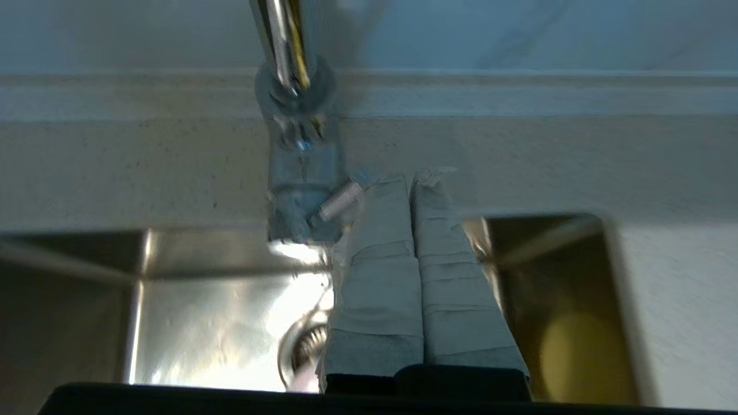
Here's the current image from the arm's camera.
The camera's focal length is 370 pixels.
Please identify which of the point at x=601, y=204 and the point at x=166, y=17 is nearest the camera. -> the point at x=166, y=17
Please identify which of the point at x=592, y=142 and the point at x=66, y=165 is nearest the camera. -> the point at x=66, y=165
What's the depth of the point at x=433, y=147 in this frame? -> roughly 324 millimetres
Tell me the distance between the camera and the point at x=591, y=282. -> roughly 358 millimetres
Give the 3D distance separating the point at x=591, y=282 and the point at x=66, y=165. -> roughly 473 millimetres
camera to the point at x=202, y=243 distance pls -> roughly 335 millimetres
